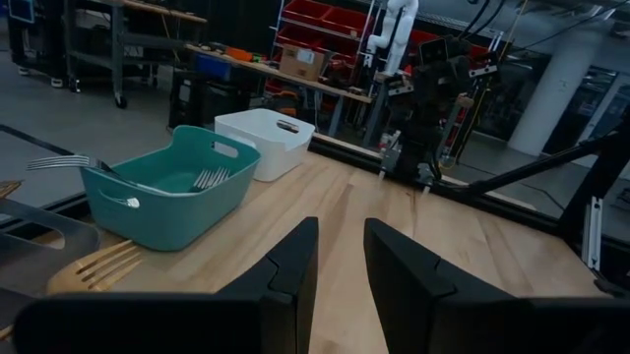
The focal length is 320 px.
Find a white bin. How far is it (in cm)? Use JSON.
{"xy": [270, 121], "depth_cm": 72.2}
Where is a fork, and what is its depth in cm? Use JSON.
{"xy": [93, 273], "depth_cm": 20.8}
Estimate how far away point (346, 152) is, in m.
0.803
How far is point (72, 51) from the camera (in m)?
3.188
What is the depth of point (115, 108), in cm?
318.5
